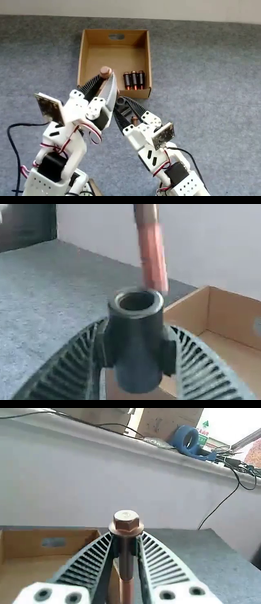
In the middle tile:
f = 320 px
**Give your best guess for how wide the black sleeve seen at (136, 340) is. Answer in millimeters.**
22

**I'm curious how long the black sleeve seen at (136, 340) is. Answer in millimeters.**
39

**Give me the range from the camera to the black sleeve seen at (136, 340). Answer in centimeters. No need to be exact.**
11

